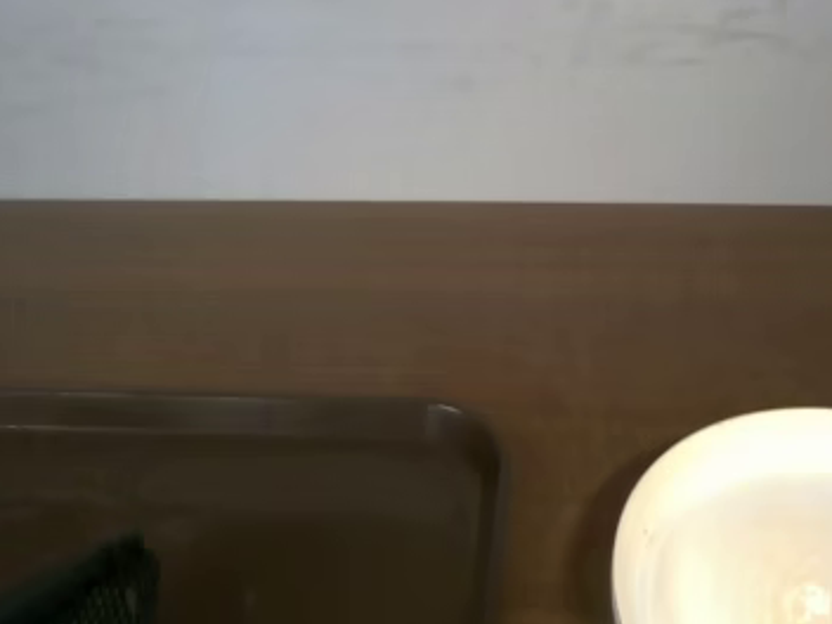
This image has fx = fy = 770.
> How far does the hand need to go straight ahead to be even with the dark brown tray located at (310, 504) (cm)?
19.5 cm.
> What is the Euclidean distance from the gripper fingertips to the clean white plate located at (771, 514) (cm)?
25.2 cm.
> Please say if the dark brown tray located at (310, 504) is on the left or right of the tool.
Left.
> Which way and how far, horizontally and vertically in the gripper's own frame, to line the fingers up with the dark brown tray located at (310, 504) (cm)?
Left 9.1 cm and down 15.5 cm.
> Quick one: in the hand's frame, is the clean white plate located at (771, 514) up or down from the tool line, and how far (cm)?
Down 14.4 cm.
